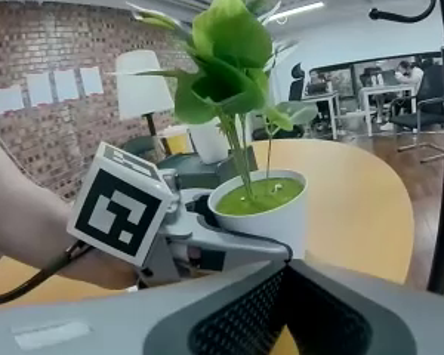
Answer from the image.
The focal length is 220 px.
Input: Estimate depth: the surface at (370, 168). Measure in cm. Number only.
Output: 40.3
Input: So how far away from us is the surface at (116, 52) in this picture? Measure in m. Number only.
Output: 2.417
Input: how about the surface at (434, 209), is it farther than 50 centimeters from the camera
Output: Yes.
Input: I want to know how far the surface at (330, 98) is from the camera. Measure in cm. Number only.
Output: 296.7
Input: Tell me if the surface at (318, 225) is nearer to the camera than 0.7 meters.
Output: Yes.
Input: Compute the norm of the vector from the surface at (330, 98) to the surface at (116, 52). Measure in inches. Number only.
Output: 116.7
